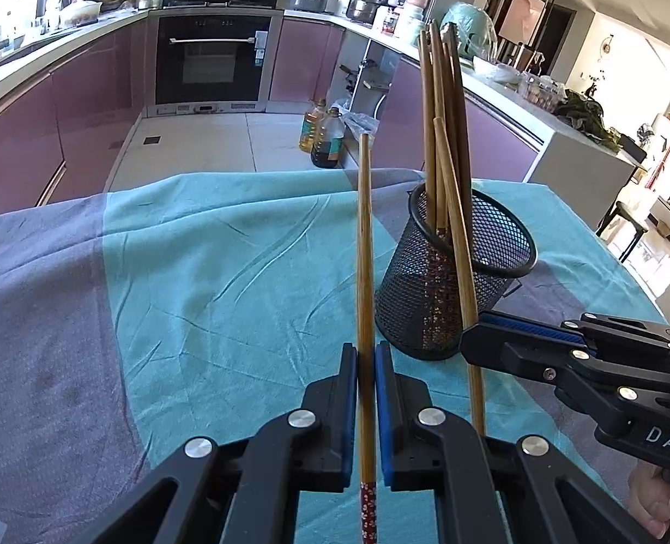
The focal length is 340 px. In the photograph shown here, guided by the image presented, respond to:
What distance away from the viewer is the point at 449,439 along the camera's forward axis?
2.64 inches

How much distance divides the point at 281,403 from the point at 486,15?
1899 millimetres

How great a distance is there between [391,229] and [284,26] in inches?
87.06

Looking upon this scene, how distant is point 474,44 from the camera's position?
129.6 centimetres

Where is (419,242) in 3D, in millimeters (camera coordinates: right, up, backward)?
(48, 17, -187)

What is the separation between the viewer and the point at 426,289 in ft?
0.648

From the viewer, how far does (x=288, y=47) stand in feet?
6.302

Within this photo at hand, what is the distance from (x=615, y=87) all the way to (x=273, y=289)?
17.931 feet

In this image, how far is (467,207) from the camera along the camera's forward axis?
0.676ft

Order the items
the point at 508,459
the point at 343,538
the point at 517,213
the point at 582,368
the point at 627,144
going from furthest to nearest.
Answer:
the point at 627,144, the point at 517,213, the point at 343,538, the point at 582,368, the point at 508,459

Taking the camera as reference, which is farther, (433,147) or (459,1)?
(459,1)

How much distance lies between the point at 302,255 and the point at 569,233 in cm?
40.5

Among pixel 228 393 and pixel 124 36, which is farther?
pixel 124 36

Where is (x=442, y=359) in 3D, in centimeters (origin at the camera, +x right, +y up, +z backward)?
(7.7, -6.4, -22.8)

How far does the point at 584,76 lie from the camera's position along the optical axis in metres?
3.111

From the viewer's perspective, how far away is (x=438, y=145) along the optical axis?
19.3cm

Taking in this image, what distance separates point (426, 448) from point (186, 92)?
2525 mm

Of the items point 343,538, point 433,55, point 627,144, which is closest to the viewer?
point 343,538

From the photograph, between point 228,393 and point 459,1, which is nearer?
point 228,393

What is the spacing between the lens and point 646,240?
272.3 cm

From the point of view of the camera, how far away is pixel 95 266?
0.209 meters

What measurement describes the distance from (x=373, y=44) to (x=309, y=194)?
5.171 feet

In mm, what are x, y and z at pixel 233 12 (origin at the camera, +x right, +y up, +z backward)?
(-706, 1665, -1621)
